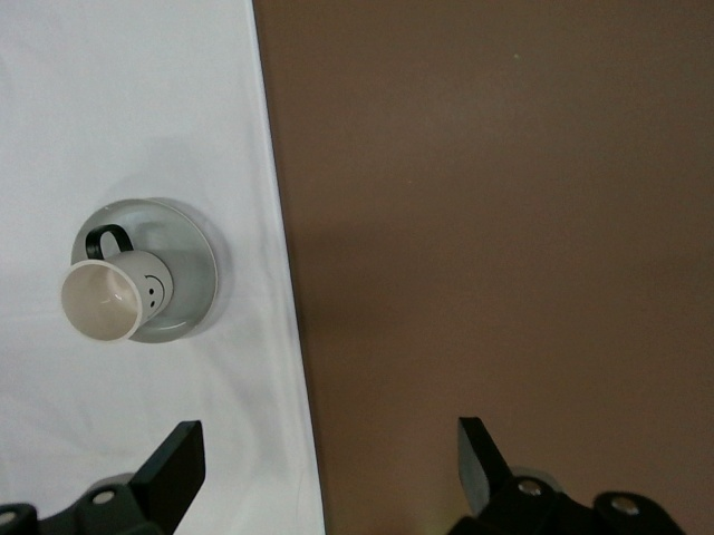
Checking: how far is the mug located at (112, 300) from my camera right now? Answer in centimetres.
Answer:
About 54.2 cm from the camera.
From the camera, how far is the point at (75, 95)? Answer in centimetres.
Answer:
50.4 cm from the camera.
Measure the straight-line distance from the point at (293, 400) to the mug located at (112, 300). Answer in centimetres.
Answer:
Roughly 26.5 cm.
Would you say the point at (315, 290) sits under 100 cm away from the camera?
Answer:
Yes
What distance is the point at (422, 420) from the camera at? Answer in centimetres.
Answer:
Its depth is about 57.2 cm.
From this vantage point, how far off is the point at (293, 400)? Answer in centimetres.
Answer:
Approximately 57.7 cm.
